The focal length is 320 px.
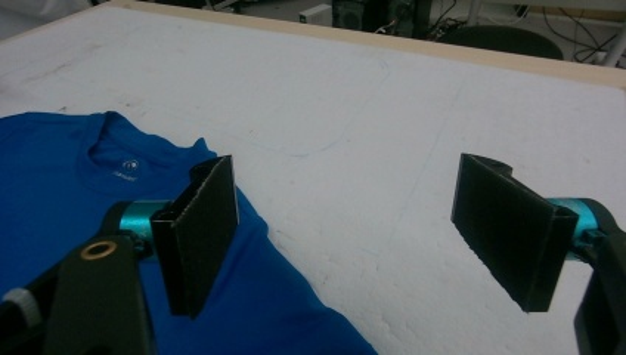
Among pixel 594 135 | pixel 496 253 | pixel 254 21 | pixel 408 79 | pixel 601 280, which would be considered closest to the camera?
pixel 601 280

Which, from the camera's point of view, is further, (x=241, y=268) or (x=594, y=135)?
(x=594, y=135)

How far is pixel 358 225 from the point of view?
203mm

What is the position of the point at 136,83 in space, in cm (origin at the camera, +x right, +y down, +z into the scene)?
(-20.4, -10.8, 37.0)

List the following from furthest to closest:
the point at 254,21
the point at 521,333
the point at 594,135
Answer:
the point at 254,21 > the point at 594,135 > the point at 521,333

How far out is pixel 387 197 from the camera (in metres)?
0.217

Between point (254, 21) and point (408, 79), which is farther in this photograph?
point (254, 21)

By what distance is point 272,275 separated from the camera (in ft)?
0.582

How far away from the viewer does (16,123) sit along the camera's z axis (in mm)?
318

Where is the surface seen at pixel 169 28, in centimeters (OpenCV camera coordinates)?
(-22.0, -22.7, 48.8)

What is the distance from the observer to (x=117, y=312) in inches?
1.98

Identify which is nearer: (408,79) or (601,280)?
(601,280)

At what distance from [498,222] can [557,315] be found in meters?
0.116

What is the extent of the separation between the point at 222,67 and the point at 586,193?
0.359 metres

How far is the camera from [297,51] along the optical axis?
38.9 cm

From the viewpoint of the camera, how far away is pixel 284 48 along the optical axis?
39.7cm

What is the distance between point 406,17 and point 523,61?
1400mm

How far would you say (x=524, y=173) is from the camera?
22.0 cm

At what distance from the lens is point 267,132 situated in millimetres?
280

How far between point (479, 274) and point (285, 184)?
0.442 ft

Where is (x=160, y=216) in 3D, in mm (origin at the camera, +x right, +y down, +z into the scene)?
(-35, 9, 73)

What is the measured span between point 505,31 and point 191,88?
0.919 meters

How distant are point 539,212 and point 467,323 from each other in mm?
113
